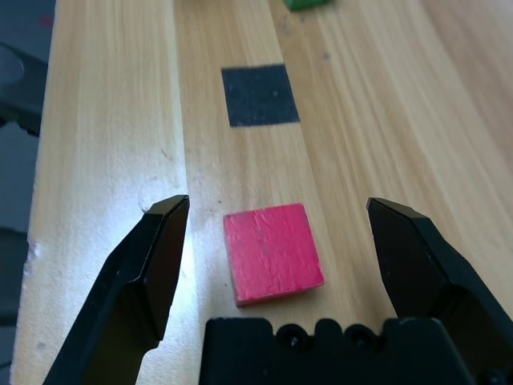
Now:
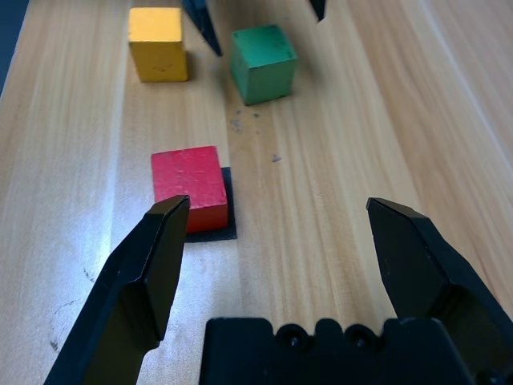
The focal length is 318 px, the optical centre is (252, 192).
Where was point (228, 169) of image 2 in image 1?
[283, 66]
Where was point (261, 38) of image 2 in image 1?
out of view
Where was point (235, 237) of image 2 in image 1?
[298, 119]
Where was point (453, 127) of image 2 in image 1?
[492, 22]
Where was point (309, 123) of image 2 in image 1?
[352, 24]
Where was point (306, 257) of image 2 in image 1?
[367, 133]
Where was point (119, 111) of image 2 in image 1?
[173, 17]
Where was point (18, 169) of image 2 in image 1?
[88, 69]
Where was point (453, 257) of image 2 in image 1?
on the gripper
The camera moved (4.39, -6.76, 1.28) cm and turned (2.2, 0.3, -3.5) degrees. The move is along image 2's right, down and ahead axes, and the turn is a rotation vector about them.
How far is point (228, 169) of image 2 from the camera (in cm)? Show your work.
Match in image 1: (283, 66)
Lens distortion: small
Corrected for the turn = (283, 66) rotated by (-2.2, -0.3, 3.5) degrees = (288, 82)
Parallax in y = 82 − 169 = -87 px
Pixels from centre = 82 − 192 = -110 px
Depth = (focal length × move down − pixels from centre × move ahead) / parallax = (318 × (-6.76) − (-110) × 1.28) / (-87) = (-2149.68 − (-140.8)) / (-87) = -2008.88 / (-87) = 23.1 cm
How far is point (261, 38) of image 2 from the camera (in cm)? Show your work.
Match in image 1: out of view, so can't triangulate
Depth by eye ≈ 23.5 cm
